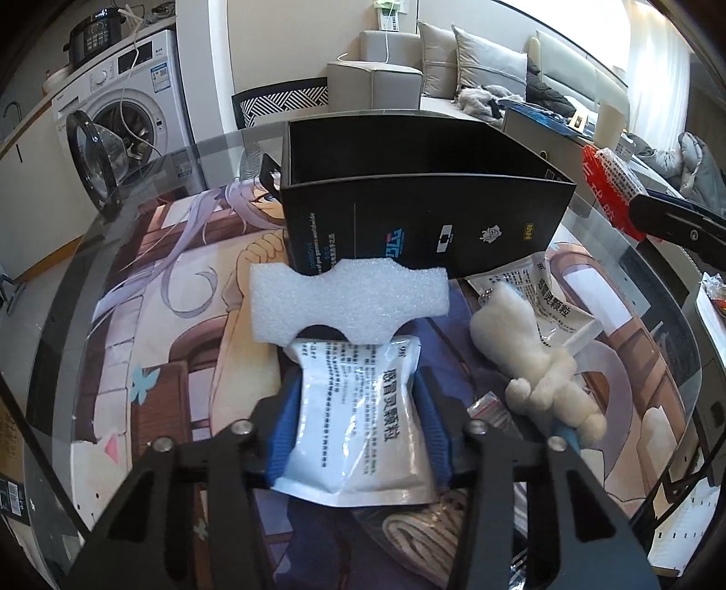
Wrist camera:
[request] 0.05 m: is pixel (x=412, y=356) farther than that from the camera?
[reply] yes
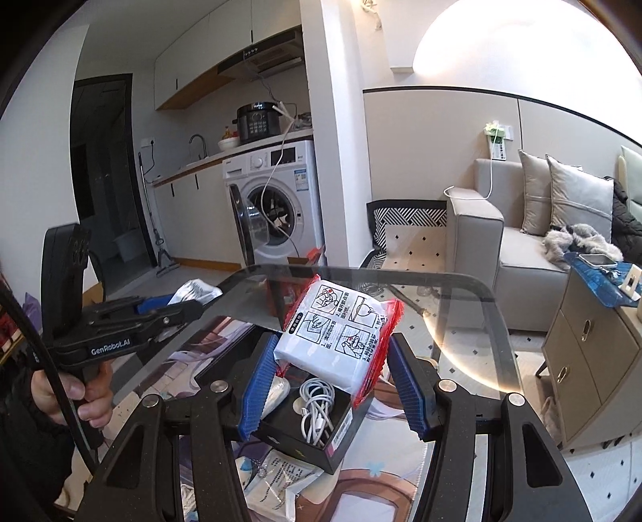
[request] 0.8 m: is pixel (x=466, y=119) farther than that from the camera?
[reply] yes
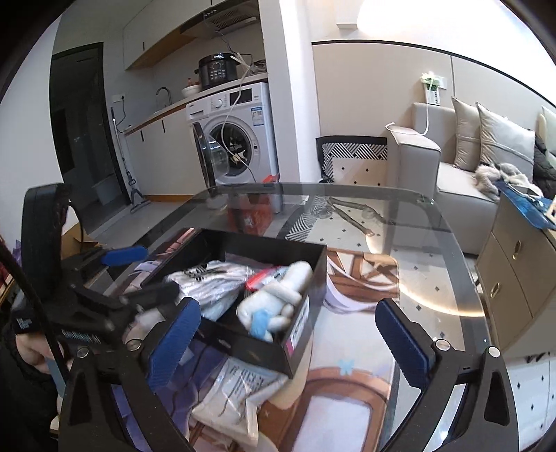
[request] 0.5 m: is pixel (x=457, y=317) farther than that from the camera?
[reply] no
